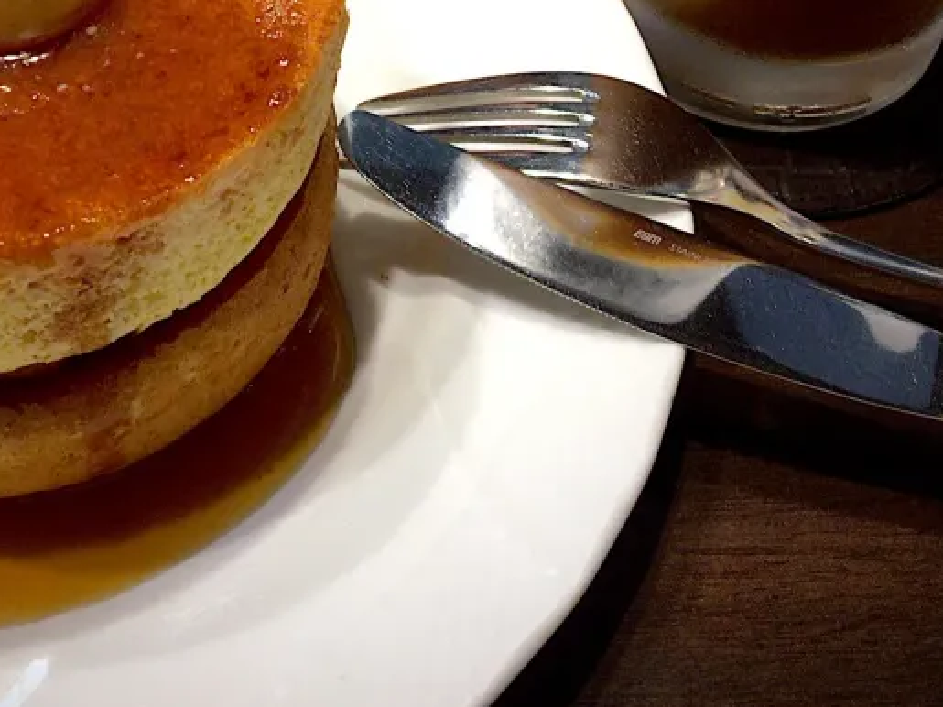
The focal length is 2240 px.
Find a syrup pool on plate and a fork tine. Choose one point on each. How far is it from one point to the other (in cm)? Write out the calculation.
Syrup pool on plate: pixel (39, 530), depth: about 36.6 cm
Fork tine: pixel (491, 118), depth: about 40.2 cm
Gap in the image plane: about 10.2 cm
Depth gap = 40.2 - 36.6 = 3.6 cm
Straight-line distance = sqrt(gap in the image plane^2 + depth gap^2) = sqrt(10.2^2 + 3.6^2) = 10.8 cm
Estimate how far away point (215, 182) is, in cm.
34.0
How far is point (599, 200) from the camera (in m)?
0.397
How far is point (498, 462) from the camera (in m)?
0.356
